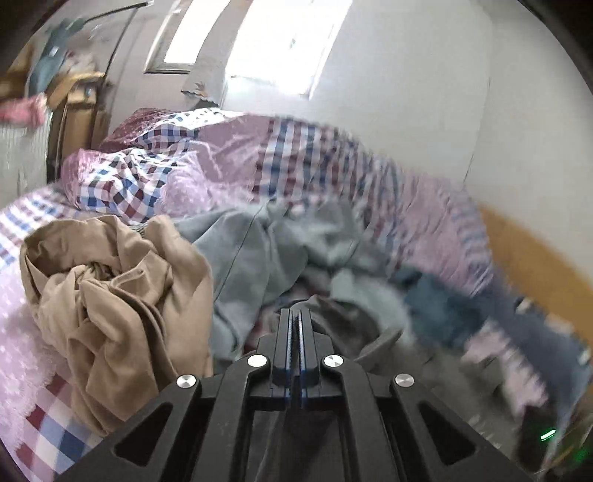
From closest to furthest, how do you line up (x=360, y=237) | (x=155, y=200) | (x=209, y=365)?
(x=209, y=365)
(x=155, y=200)
(x=360, y=237)

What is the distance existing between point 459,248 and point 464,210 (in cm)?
16.5

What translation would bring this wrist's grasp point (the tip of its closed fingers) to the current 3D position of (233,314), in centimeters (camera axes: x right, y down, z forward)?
(-6.7, 3.0, 12.1)

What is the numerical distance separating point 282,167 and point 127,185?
41.3 centimetres

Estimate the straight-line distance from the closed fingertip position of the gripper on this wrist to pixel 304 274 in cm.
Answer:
26.4

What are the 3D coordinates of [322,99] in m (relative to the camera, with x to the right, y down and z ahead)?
(0.152, -0.794, 0.943)

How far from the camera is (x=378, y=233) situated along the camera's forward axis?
0.649m

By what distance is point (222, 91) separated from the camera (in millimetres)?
823

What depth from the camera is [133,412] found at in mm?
86

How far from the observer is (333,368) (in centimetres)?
7.1

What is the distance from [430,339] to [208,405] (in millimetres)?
415

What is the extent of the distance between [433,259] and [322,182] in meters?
0.453

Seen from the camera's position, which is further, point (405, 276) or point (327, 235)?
point (405, 276)

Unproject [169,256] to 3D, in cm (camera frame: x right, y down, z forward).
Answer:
(-14.2, -0.1, 23.8)

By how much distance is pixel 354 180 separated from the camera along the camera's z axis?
731mm

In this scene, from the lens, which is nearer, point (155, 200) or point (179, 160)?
point (155, 200)

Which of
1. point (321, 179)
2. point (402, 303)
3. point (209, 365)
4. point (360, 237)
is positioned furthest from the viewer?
point (321, 179)

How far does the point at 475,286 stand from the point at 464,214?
0.268 m

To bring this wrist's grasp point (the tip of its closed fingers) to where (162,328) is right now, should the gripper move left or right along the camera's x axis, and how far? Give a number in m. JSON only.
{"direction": "left", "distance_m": 0.086}

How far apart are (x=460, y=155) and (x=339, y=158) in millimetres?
1091

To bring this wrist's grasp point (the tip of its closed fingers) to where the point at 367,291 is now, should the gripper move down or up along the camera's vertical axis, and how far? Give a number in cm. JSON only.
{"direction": "down", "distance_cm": 3.0}

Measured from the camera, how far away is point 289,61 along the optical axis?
2.935ft

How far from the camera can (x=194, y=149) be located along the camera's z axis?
55.8 cm

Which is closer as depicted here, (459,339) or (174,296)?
(174,296)

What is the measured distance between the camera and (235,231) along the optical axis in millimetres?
311

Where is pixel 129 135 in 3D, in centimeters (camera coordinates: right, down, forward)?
(-59.1, -44.3, 58.3)

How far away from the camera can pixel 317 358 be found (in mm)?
82
